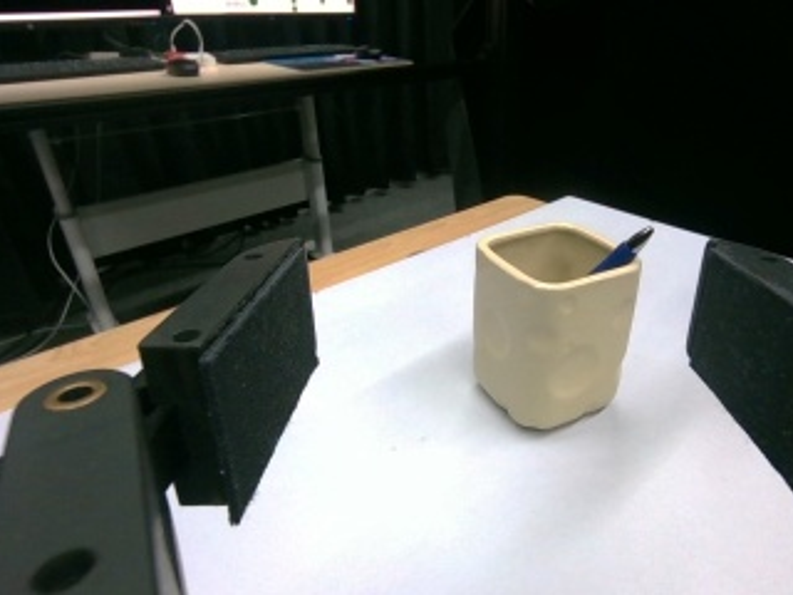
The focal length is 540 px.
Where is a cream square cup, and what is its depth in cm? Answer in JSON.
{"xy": [551, 311], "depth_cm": 29.3}
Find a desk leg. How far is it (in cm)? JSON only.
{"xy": [92, 283], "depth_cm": 148.3}
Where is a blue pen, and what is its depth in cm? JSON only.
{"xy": [620, 256], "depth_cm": 31.8}
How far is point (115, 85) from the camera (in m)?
1.098
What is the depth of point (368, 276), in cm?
53.5
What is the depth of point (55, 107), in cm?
89.6
